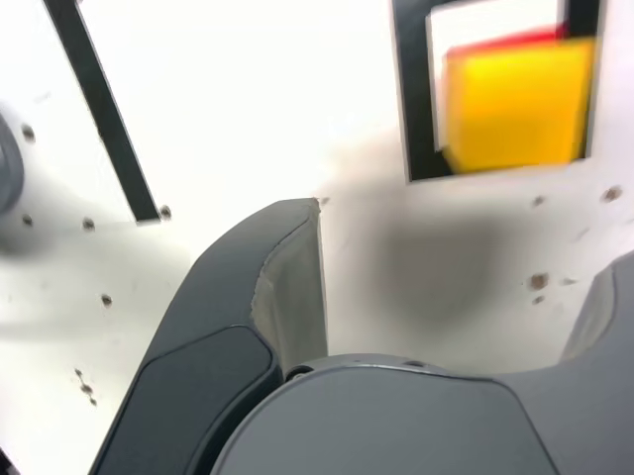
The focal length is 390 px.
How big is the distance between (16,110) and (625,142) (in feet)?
1.198

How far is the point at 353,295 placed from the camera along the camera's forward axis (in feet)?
0.892

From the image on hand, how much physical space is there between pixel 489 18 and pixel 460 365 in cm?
22.5

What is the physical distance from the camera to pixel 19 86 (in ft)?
0.799

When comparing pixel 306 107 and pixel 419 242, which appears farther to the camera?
pixel 419 242

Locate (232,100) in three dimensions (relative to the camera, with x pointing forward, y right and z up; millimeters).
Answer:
(227, -48, 81)

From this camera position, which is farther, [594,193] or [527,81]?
[594,193]

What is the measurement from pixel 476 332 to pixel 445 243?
7.4 cm

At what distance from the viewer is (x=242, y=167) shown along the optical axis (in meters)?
0.244

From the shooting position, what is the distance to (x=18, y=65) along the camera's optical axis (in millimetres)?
238

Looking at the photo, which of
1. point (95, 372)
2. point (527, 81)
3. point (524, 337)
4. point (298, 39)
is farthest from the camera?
point (95, 372)

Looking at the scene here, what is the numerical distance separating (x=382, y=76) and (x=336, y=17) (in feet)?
0.127

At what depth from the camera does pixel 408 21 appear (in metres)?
0.196

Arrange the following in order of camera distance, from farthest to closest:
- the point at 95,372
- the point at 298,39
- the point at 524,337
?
the point at 95,372 → the point at 524,337 → the point at 298,39

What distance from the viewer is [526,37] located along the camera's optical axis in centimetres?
19.0

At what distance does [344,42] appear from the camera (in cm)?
20.4

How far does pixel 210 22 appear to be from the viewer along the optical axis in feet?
0.690

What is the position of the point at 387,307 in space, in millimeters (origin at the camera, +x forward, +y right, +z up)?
(272, 52, -49)

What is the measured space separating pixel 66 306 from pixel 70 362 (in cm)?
6.7

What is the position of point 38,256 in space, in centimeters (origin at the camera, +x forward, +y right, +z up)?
(30.2, -21.7, -1.5)

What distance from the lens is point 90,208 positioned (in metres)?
0.274

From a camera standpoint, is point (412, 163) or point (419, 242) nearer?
point (412, 163)

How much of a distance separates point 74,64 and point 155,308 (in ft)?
0.584
